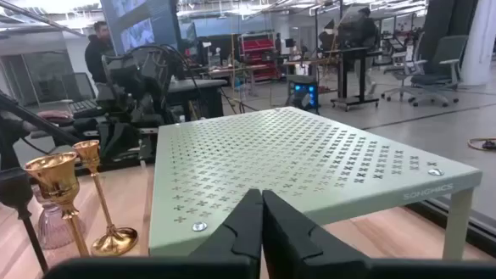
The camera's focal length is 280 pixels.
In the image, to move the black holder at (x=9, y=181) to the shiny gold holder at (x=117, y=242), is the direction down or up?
Down.
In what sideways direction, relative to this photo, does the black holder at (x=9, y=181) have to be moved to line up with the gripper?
Right.
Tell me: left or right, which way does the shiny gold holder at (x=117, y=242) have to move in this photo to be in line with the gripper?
Right.
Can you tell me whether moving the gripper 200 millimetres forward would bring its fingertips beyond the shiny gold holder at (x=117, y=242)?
Nope.
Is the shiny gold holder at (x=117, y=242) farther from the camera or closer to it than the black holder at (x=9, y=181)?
Farther.
